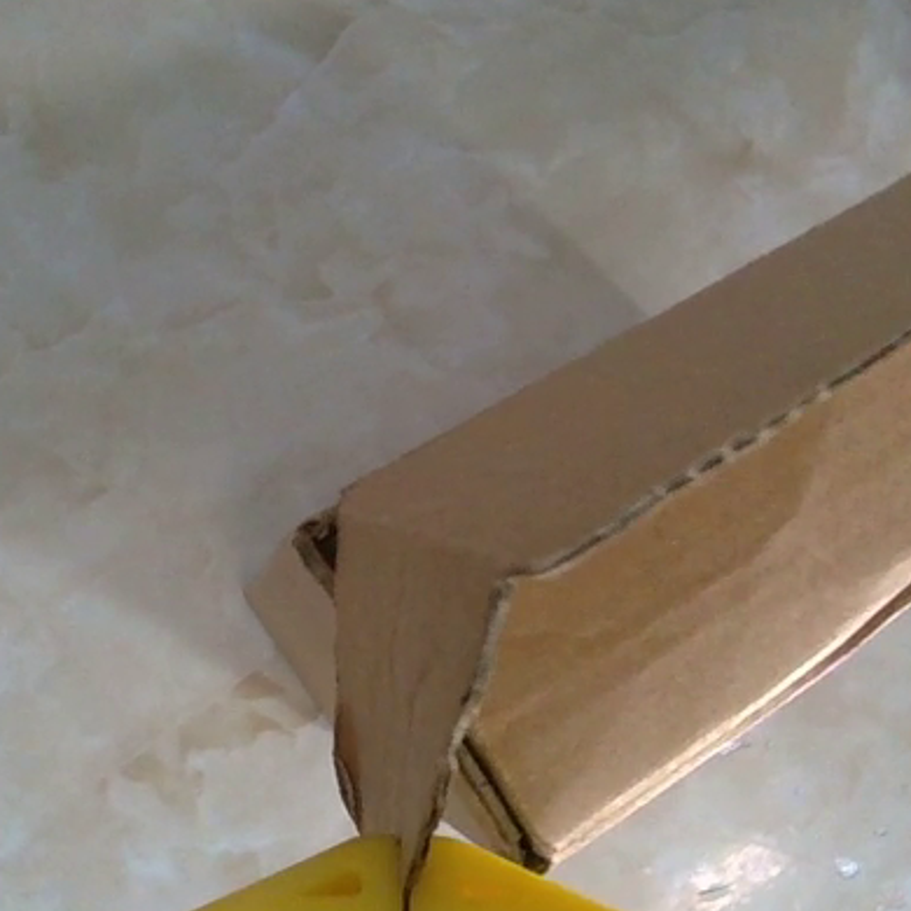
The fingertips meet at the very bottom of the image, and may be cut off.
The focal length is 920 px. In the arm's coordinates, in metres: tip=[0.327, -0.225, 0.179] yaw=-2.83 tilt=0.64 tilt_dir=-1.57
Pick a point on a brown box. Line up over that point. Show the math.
Brown box: pixel (613, 638)
Going straight down, the gripper lands at: (270, 766)
Gap right in the picture ≈ 0.028 m
Gap up in the picture ≈ 0.027 m
Picture right, in the arm's axes = (cos(yaw), sin(yaw)) = (cos(-2.83), sin(-2.83)) = (-0.952, -0.307)
Picture up, in the arm's axes = (-sin(yaw), cos(yaw)) = (0.307, -0.952)
Move = gap right * picture right + gap up * picture up = 0.028 * (-0.952, -0.307) + 0.027 * (0.307, -0.952) = (-0.018, -0.034) m
New position = tip + move = (0.327, -0.225) + (-0.018, -0.034) = (0.309, -0.259) m
Length of the move = sqrt((-0.018)^2 + (-0.034)^2) = 0.038 m
Lined up already (within 0.02 m)? 0.038 >= 0.02, so no
